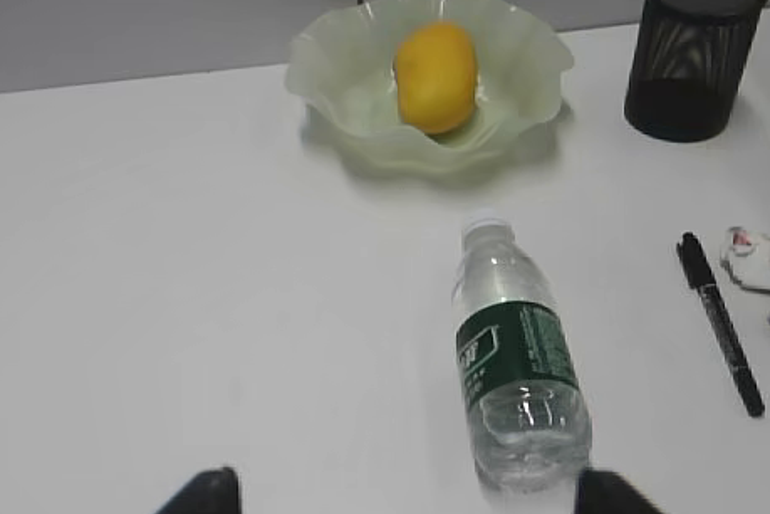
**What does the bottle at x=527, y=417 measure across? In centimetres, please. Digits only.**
6

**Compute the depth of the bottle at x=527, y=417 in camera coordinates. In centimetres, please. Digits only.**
40

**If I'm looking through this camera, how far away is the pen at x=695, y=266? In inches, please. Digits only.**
21

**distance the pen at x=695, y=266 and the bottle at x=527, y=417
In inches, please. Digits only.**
8

